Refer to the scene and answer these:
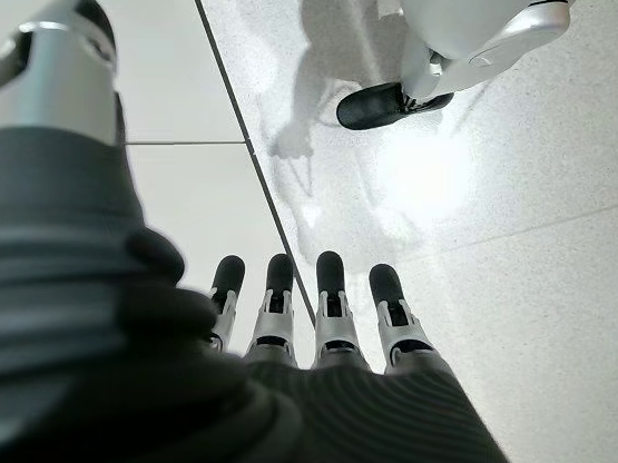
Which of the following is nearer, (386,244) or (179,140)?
(179,140)

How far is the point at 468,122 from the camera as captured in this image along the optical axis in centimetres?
57.3

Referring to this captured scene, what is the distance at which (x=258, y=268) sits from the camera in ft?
1.524

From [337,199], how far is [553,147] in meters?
0.342

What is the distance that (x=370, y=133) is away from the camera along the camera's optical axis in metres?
0.591

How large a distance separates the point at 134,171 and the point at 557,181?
61.6cm

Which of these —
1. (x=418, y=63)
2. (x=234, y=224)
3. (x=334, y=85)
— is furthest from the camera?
(x=334, y=85)

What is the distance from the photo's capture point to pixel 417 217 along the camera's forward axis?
617 millimetres

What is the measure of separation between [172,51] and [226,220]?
206 mm

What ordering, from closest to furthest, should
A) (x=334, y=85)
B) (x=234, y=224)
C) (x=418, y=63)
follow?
(x=418, y=63) → (x=234, y=224) → (x=334, y=85)

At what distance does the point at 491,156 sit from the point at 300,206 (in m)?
0.323

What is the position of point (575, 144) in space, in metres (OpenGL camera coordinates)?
(0.410, 0.138, -0.568)

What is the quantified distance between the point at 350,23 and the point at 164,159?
1.355 ft

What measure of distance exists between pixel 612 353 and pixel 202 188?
0.711 metres

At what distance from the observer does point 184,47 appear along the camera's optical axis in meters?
0.420

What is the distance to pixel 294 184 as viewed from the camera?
24.49 inches

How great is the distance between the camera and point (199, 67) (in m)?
0.452

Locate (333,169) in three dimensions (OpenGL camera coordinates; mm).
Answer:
(43, 110, -610)

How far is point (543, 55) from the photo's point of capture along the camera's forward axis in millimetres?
539

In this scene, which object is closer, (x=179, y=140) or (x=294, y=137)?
(x=179, y=140)

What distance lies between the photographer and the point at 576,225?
0.599 m

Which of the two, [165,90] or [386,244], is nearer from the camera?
[165,90]

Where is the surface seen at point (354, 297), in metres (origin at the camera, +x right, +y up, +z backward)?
(0.082, -0.117, -0.657)
